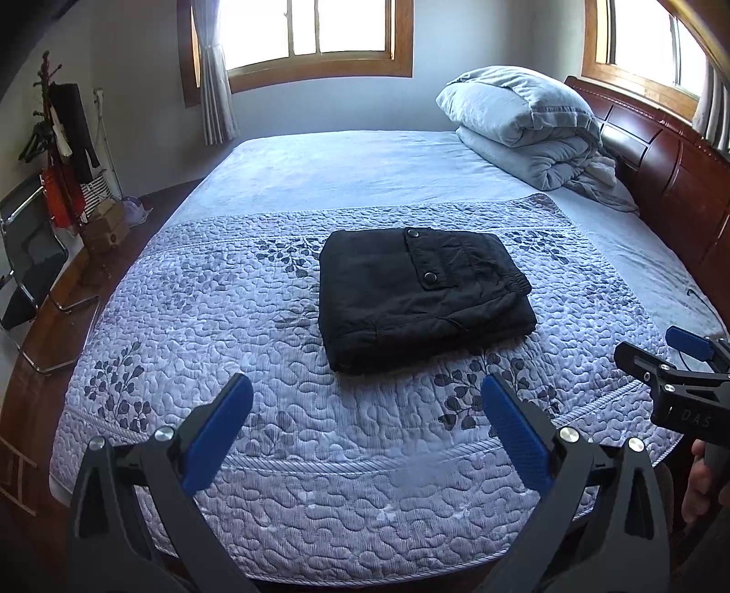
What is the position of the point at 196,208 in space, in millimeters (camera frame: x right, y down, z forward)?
(-554, -296, 755)

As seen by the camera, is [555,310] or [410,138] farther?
[410,138]

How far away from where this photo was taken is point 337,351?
0.31 metres

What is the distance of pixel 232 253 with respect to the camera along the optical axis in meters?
0.56

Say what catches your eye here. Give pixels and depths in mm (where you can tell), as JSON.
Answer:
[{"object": "chair", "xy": [32, 274]}, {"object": "dark wooden headboard", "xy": [662, 164]}, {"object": "folded grey duvet", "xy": [525, 123], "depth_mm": 738}, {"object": "black pants", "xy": [422, 297], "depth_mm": 361}, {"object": "quilted bedspread", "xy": [274, 479], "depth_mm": 254}]

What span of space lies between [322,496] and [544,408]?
0.30 metres

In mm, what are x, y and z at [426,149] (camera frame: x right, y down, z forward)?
(261, -661, 1087)

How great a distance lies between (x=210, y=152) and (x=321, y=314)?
2.05 m

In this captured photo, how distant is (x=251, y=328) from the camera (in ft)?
1.33

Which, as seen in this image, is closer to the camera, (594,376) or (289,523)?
(289,523)

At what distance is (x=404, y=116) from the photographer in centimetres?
165.7

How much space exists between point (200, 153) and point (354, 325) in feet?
7.06

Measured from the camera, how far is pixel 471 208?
27.90 inches

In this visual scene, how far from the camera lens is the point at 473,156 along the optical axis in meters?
1.04

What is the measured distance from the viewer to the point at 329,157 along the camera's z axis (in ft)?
3.35

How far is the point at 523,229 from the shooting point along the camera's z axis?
62.6 cm

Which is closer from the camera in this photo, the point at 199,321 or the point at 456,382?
the point at 456,382

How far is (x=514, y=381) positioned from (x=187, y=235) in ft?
2.62
